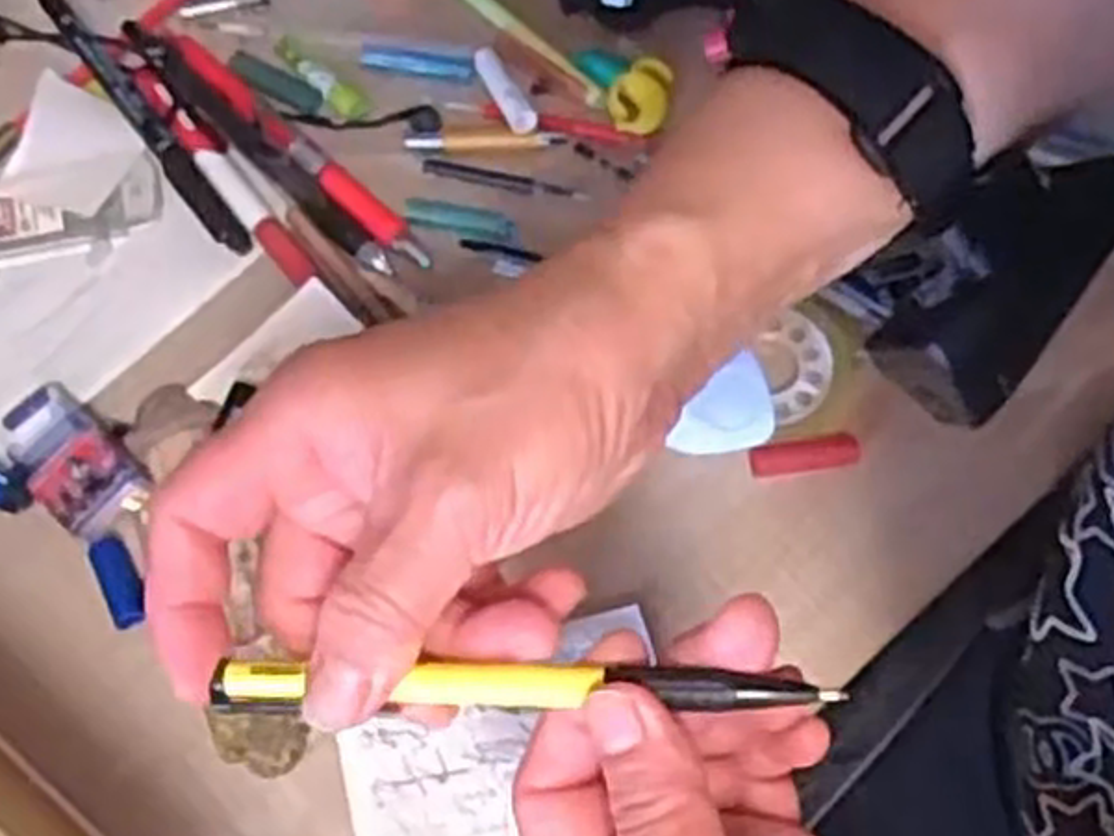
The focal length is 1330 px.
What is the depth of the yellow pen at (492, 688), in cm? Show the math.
Edge pixels: (211, 684), (845, 692)
True size across the view ≈ 13.8 cm
Size in the image = sqrt((845 - 211)^2 + (692 - 684)^2) = 634 px
Distance = focal length * true size / size in the image = 1330 * 13.8 / 634 = 28.9 cm
